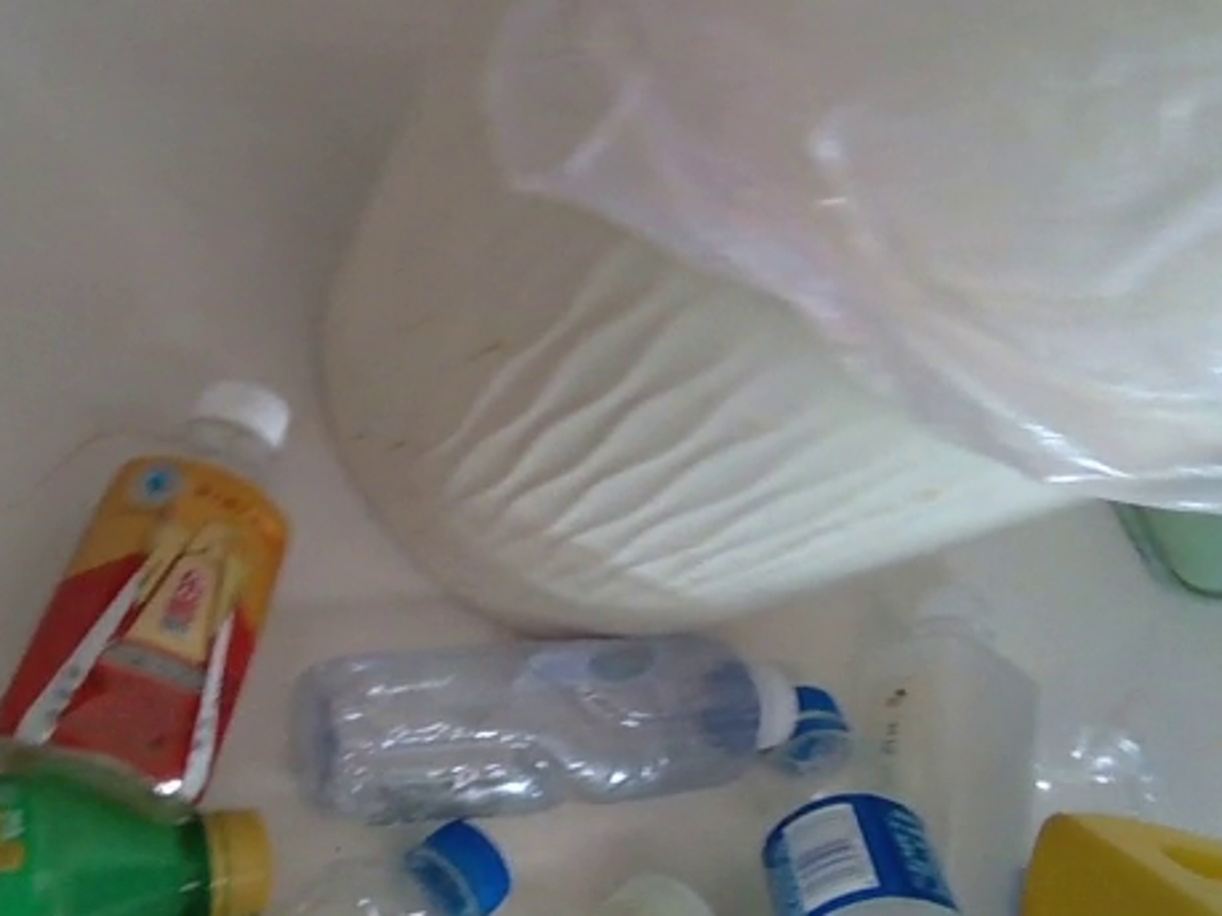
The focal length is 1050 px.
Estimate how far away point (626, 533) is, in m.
0.302
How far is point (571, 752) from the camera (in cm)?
33.6
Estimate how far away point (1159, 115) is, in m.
0.143
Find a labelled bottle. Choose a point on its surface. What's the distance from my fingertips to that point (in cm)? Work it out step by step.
Where the fingertips would meet: pixel (498, 872), depth ≈ 9.4 cm
Labelled bottle: pixel (121, 696), depth ≈ 27.1 cm
Ahead = object depth - fingertip depth = 27.1 - 9.4 = 17.7 cm
Right of the fingertips ≈ -9.5 cm
Down from the fingertips ≈ 2.0 cm
Total distance = √(ahead² + right² + down²) = √(17.7² + (-9.5)² + 2.0²) = 20.2 cm
